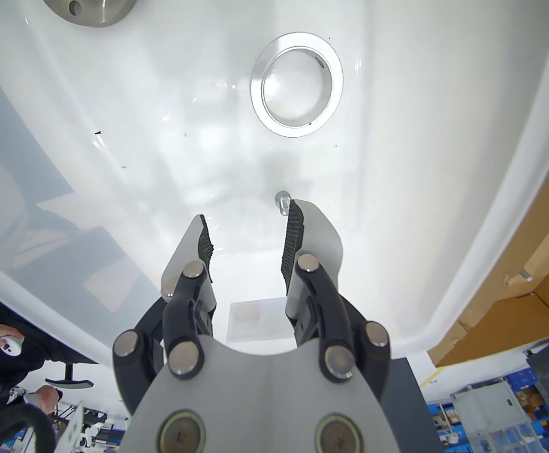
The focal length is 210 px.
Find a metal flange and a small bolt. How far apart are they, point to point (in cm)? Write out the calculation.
Metal flange: pixel (89, 8), depth ≈ 8.6 cm
Small bolt: pixel (281, 201), depth ≈ 16.4 cm
Offset in the image plane ≈ 12.9 cm
Depth offset = 16.4 - 8.6 = 7.8 cm
Straight-line distance = sqrt(offset in the image plane^2 + depth offset^2) = sqrt(12.9^2 + 7.8^2) = 15.1 cm
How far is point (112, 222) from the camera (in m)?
0.18
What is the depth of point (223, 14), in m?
0.10
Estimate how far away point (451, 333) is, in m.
0.20
